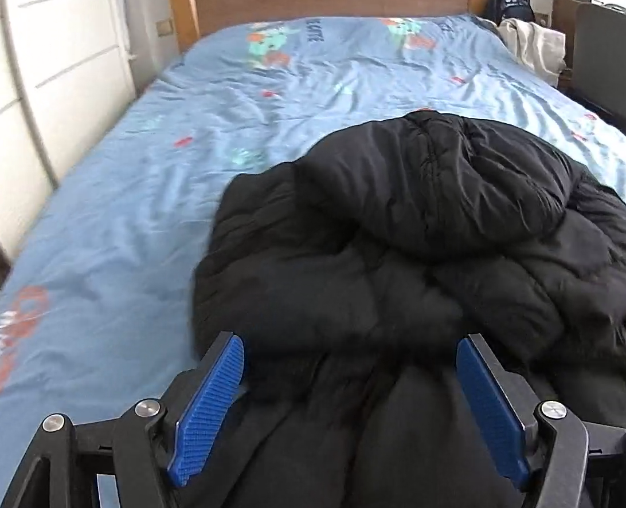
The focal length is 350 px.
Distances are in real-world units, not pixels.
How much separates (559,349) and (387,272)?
153mm

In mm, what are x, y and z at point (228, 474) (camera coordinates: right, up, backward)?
(-62, -153, -207)

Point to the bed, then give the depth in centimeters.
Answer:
(113,209), 54.7 centimeters

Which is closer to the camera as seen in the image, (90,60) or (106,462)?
(106,462)

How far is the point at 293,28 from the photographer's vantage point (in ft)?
4.062

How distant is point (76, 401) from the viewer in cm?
29.9

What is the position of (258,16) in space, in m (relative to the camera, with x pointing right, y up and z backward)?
(-0.287, 1.108, -1.377)

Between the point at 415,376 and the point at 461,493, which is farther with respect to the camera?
the point at 415,376

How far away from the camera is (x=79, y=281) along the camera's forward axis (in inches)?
16.79

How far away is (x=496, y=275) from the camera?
0.805 feet

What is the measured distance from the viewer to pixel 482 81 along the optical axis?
84.1 centimetres

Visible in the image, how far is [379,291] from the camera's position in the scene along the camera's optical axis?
265 mm

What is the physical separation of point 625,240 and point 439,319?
0.759 ft

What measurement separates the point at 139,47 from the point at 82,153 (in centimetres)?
79.6

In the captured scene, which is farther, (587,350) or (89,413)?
(89,413)

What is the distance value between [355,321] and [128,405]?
24.2 centimetres

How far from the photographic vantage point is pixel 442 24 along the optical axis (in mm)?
1205

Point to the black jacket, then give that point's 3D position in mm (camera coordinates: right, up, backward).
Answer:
[429,255], at (93, -1, -274)

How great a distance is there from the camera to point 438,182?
276mm
